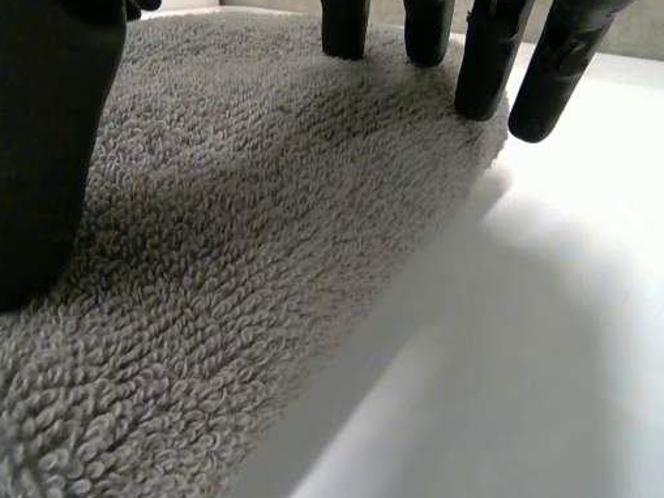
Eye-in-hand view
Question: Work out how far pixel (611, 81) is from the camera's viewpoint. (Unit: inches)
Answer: 18.5 in

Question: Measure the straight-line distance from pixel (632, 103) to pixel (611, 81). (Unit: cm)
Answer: 7.4 cm

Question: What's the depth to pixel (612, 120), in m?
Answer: 0.365 m

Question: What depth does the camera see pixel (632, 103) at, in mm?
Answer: 408 mm

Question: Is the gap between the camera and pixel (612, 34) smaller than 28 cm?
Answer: No

